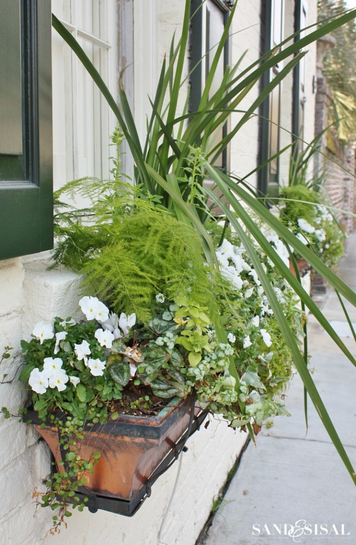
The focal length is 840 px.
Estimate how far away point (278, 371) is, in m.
1.935
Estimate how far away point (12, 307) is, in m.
1.578
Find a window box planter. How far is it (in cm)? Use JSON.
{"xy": [129, 453], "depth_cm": 154.1}
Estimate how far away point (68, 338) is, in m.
1.533
